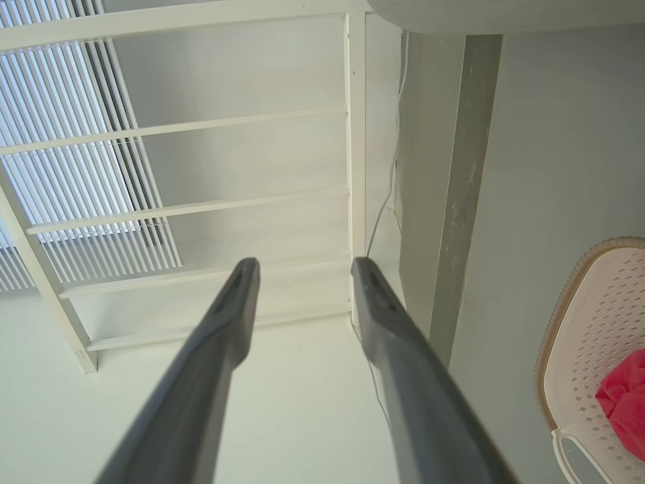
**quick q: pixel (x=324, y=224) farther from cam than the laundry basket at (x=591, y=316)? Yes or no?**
yes

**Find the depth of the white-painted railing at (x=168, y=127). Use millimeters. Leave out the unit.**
693

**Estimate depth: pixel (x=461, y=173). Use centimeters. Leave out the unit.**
71.3

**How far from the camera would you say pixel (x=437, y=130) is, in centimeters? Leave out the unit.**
73.8

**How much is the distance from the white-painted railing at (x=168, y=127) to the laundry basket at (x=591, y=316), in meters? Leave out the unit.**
0.787

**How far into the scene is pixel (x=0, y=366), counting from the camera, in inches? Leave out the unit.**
36.3

